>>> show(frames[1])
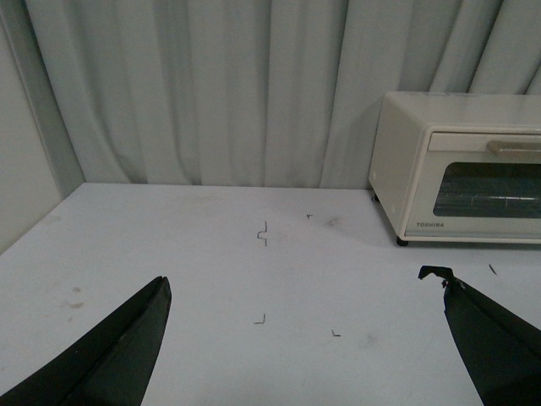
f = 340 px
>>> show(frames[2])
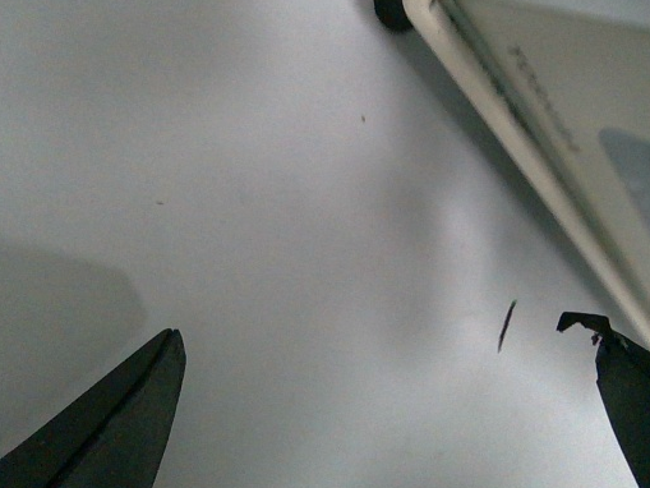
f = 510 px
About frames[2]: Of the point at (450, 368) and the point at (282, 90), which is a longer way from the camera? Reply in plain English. Of the point at (450, 368) and the point at (282, 90), the one farther from the camera is the point at (450, 368).
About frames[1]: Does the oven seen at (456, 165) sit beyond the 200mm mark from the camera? yep
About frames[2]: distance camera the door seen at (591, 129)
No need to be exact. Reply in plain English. In camera coordinates, the door seen at (591, 129) has a depth of 135mm.
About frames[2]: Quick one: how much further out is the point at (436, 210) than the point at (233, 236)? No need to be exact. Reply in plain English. Measured from the camera, the point at (436, 210) sits behind the point at (233, 236) by 53mm.
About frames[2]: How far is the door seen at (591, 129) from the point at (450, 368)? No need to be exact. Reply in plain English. From the door seen at (591, 129) to the point at (450, 368) it is 90mm.
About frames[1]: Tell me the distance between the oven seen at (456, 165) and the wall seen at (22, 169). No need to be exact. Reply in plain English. A straight line from the oven seen at (456, 165) to the wall seen at (22, 169) would be 659mm long.
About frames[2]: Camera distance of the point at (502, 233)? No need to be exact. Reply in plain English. The distance between the lens and the point at (502, 233) is 199mm.
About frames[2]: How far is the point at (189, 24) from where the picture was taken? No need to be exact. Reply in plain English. Relative to the camera, the point at (189, 24) sits at a depth of 111mm.
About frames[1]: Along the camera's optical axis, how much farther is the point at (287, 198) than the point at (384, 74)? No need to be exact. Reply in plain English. The point at (287, 198) is more remote from the camera than the point at (384, 74) by 102mm.
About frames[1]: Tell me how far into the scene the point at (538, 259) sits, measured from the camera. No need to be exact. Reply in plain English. The z-distance from the camera to the point at (538, 259) is 510mm.
